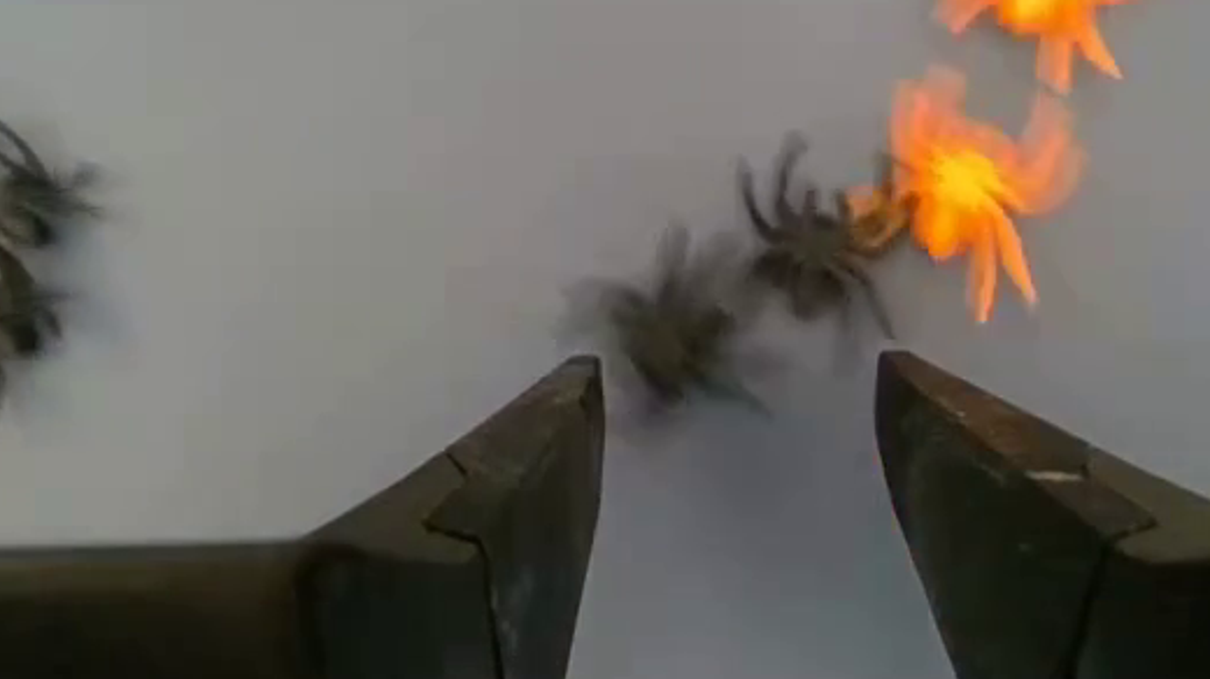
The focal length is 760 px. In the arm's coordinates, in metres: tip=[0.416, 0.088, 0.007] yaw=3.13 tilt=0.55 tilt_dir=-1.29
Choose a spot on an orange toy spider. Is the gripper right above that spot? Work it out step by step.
Orange toy spider: pixel (971, 177)
Spot straight below the gripper: (740, 398)
Error right in the picture ≈ 0.036 m
Error up in the picture ≈ 0.032 m
Picture right, in the arm's axes = (cos(yaw), sin(yaw)) = (cos(3.13), sin(3.13)) = (-1.000, 0.012)
Picture up, in the arm's axes = (-sin(yaw), cos(yaw)) = (-0.012, -1.000)
Move = error right · picture right + error up · picture up = 0.036 · (-1.000, 0.012) + 0.032 · (-0.012, -1.000) = (-0.036, -0.032) m
New position = tip + move = (0.416, 0.088) + (-0.036, -0.032) = (0.380, 0.056) m
Distance to move = √((-0.036)² + (-0.032)²) = 0.048 m
Lined up (within 0.02 m)? 0.048 ≥ 0.02, so no
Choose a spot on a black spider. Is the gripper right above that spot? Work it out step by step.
Black spider: pixel (810, 261)
Spot straight below the gripper: (740, 398)
Error right in the picture ≈ 0.011 m
Error up in the picture ≈ 0.021 m
Picture right, in the arm's axes = (cos(yaw), sin(yaw)) = (cos(3.13), sin(3.13)) = (-1.000, 0.012)
Picture up, in the arm's axes = (-sin(yaw), cos(yaw)) = (-0.012, -1.000)
Move = error right · picture right + error up · picture up = 0.011 · (-1.000, 0.012) + 0.021 · (-0.012, -1.000) = (-0.011, -0.021) m
New position = tip + move = (0.416, 0.088) + (-0.011, -0.021) = (0.405, 0.067) m
Distance to move = √((-0.011)² + (-0.021)²) = 0.024 m
Lined up (within 0.02 m)? 0.024 ≥ 0.02, so no
